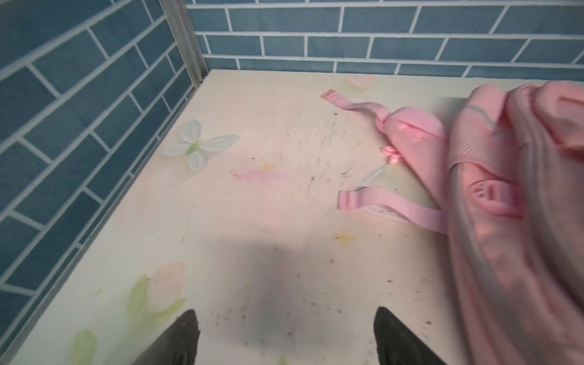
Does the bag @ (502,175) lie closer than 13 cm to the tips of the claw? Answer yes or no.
no
